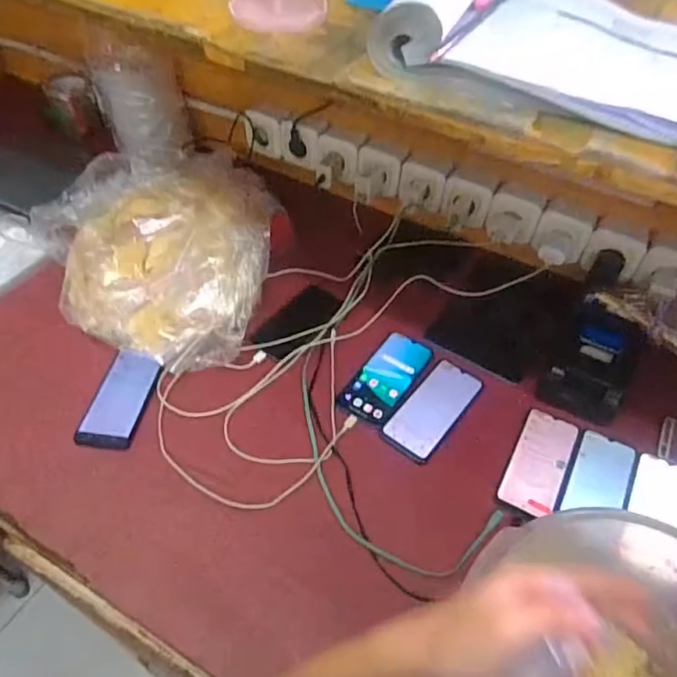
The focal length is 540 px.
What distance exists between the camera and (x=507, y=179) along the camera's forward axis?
85.0 centimetres

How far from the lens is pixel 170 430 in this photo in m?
0.734

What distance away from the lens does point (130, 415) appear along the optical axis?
741 mm

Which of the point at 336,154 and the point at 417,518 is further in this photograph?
the point at 336,154

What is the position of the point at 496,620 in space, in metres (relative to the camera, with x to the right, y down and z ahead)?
(0.081, 0.145, 0.267)

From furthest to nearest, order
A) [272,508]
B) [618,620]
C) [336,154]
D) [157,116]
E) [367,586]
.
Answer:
[157,116], [336,154], [272,508], [367,586], [618,620]

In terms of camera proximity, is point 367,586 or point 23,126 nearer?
point 367,586

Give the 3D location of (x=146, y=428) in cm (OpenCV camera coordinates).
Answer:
(-26.0, 12.4, 73.5)

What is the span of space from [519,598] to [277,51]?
51.1 cm

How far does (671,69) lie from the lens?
1.644ft

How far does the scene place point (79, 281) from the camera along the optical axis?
0.814 metres

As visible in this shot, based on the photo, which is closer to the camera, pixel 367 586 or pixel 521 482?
pixel 367 586

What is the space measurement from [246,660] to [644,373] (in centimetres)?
63.2

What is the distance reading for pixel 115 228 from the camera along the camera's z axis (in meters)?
0.846

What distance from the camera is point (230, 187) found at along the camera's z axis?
911mm

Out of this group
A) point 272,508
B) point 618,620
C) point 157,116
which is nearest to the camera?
point 618,620

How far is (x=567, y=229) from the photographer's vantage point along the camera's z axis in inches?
32.46

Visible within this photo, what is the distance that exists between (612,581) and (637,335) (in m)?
0.354

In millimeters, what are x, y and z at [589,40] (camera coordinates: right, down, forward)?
(236, -279, 512)

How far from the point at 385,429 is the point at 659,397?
385mm

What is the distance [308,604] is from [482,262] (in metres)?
0.719

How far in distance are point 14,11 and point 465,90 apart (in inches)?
50.85

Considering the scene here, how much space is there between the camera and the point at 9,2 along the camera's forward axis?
4.182 ft
